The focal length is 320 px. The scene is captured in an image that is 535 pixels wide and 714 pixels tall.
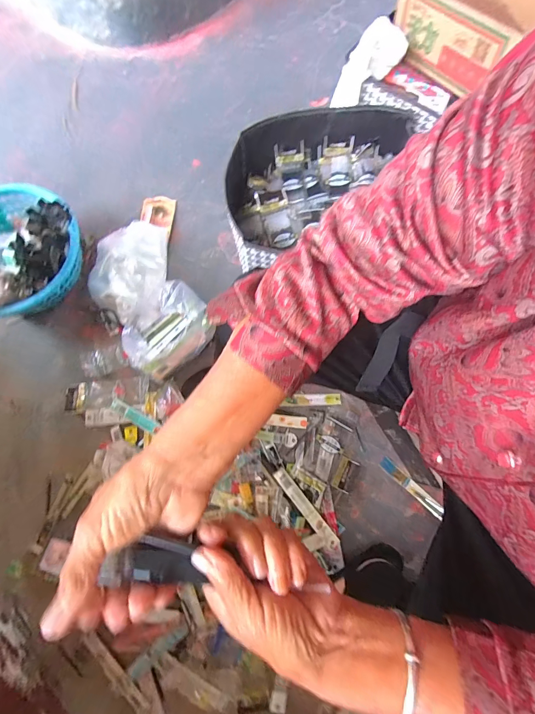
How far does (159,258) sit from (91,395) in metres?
0.37

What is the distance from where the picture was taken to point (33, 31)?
1.06 meters

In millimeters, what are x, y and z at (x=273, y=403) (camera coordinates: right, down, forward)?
(5, 35, 237)

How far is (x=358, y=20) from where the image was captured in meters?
1.01

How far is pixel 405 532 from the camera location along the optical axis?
0.64 metres

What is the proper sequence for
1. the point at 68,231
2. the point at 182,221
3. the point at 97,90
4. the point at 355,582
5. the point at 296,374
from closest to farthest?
the point at 296,374, the point at 355,582, the point at 68,231, the point at 182,221, the point at 97,90

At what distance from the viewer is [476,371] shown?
18.9 centimetres

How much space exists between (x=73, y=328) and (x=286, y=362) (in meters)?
0.79

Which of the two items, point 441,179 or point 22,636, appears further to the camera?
point 22,636

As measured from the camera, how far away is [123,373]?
75.2cm

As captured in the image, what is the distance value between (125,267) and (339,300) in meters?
0.69

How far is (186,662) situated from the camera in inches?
24.41

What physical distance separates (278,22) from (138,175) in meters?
0.70

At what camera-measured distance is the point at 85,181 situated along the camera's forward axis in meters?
0.89

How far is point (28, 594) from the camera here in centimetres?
68.1

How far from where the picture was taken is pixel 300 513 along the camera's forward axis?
2.086 ft

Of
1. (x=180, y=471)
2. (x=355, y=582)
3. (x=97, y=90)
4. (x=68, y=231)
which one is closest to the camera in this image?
(x=180, y=471)

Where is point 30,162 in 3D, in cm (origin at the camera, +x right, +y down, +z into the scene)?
(-68.0, -55.9, 91.7)

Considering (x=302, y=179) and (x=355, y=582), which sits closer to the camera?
(x=355, y=582)

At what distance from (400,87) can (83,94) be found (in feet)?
3.02

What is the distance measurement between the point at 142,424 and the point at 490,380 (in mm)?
682

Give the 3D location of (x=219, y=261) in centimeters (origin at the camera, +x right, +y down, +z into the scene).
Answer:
(-12.4, -24.7, 82.5)
